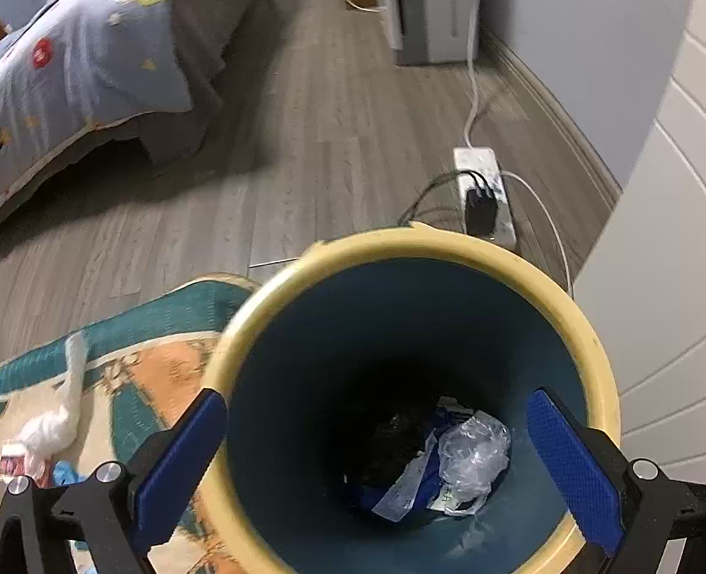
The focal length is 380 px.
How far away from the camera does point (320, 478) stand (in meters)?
0.331

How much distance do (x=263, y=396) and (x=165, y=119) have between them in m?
0.759

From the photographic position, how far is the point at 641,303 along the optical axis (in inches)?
11.13

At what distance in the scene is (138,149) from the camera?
928 mm

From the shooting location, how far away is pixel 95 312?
642 mm

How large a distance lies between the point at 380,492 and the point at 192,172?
0.774 meters

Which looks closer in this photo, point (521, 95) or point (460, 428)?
point (460, 428)

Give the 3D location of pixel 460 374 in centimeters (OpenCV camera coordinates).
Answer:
(10.8, 8.8, 36.1)

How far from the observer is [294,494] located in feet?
0.877

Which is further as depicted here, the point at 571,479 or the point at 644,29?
the point at 644,29

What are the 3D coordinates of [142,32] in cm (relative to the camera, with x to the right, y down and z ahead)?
(-41.5, -48.8, 51.1)

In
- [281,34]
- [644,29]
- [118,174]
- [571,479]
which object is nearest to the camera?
[571,479]

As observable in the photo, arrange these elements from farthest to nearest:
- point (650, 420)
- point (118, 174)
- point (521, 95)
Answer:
point (118, 174) > point (521, 95) > point (650, 420)

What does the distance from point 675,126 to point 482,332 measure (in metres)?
0.242

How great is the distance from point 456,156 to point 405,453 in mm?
512

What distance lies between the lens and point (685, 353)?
21.5cm

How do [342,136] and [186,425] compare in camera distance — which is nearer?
[186,425]

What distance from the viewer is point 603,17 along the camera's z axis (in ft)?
1.195

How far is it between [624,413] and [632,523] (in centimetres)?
37.9

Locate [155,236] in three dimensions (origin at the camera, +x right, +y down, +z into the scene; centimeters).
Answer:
(-42.0, -10.6, 71.1)

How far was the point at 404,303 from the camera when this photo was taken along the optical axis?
29.3cm

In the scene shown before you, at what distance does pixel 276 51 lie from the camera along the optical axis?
1108mm

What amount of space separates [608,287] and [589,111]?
375 millimetres
